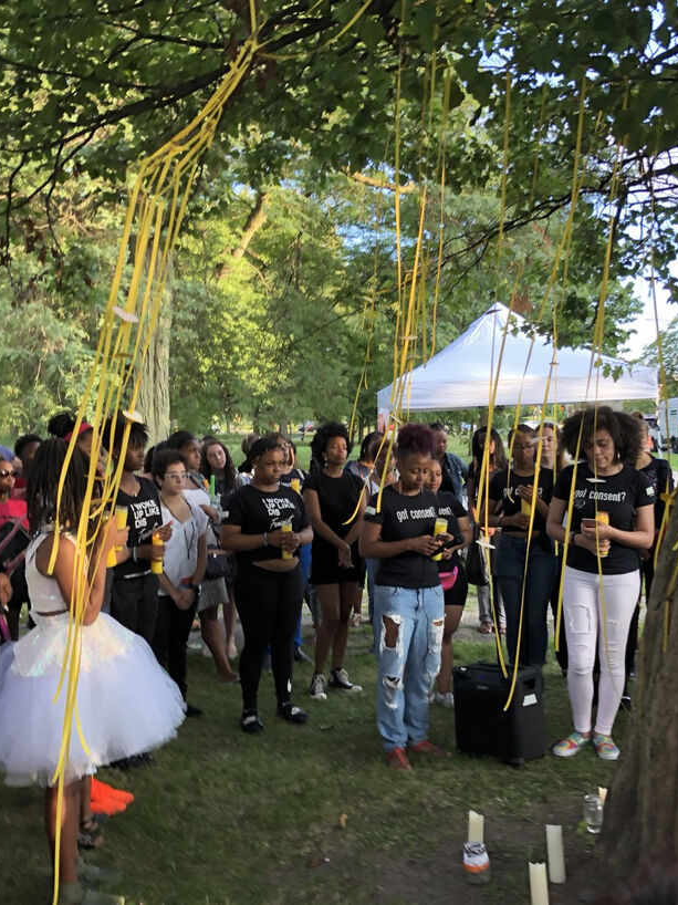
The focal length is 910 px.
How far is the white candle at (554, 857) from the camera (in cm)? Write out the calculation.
Endpoints: (553, 824), (558, 884)
Real size ≈ 24.7 cm
Size in the image = √((558 - 553)² + (884 - 824)²) = 60 px
Depth = focal length · real size / size in the image = 910 · 24.7 / 60 = 374.6 cm
